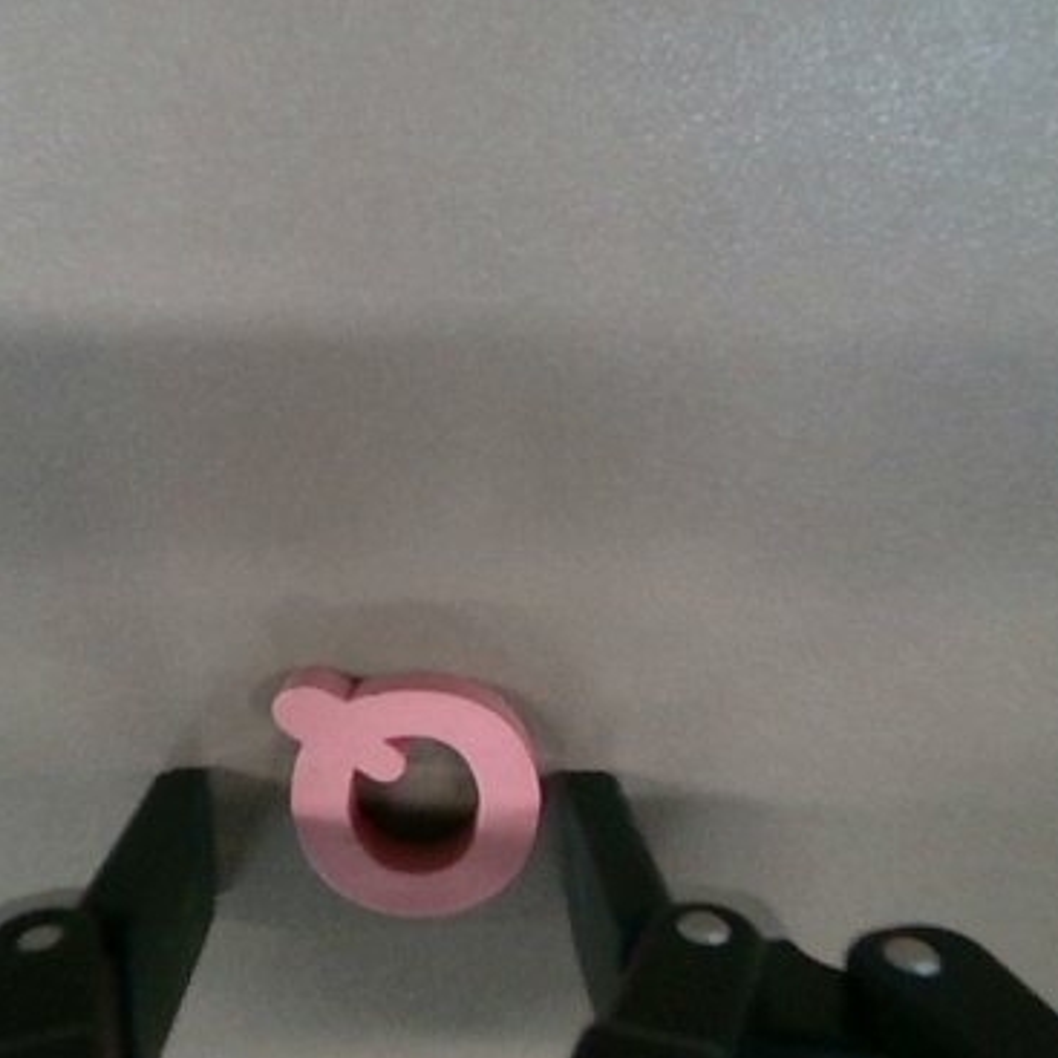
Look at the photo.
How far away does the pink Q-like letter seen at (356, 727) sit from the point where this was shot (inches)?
approximately 5.7 inches
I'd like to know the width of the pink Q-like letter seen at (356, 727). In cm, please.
approximately 3.3 centimetres
